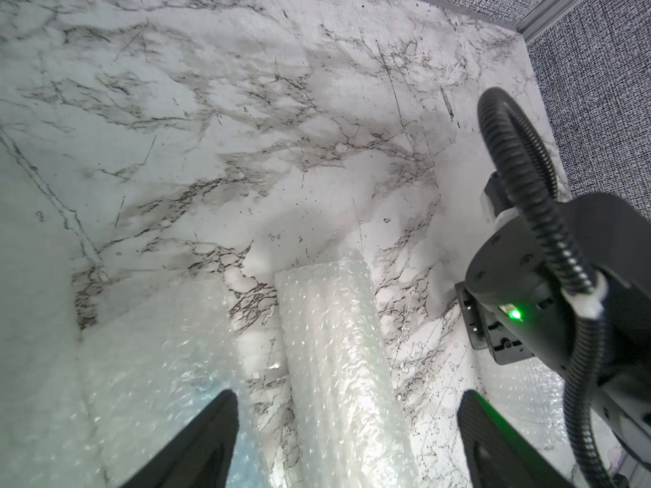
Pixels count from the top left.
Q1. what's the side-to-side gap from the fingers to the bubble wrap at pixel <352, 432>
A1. Right: 0.5 cm.

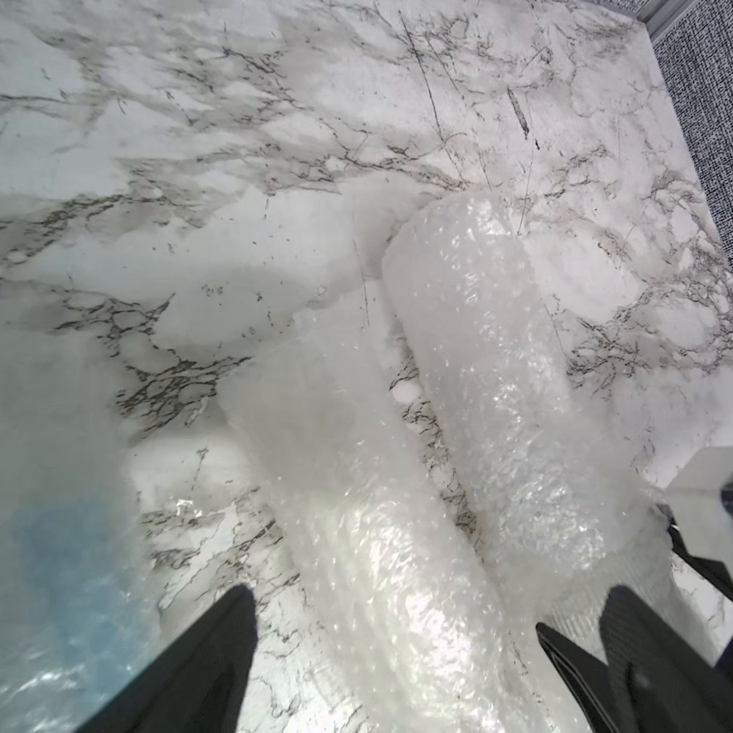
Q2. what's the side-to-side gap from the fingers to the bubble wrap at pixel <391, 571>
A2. Left: 1.3 cm.

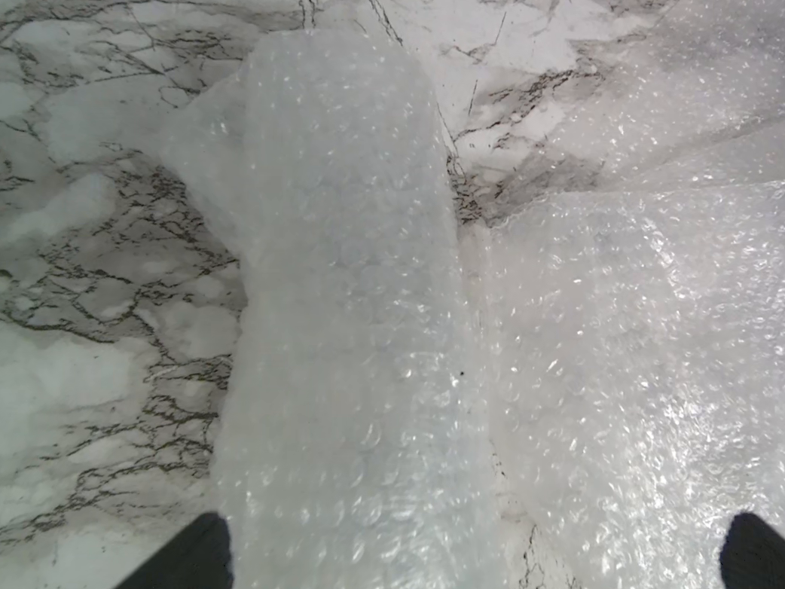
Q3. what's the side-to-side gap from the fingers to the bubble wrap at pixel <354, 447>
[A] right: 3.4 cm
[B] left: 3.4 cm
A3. [B] left: 3.4 cm

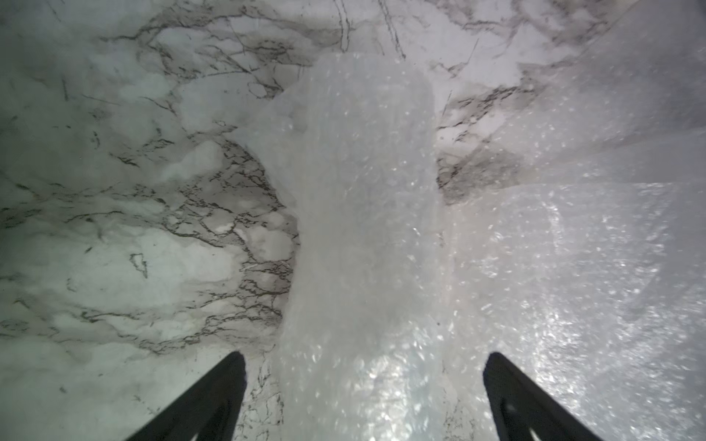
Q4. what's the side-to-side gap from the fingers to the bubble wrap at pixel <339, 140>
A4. Left: 1.0 cm.

